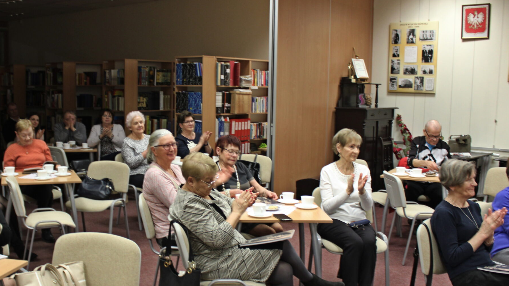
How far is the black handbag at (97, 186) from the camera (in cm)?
571.9
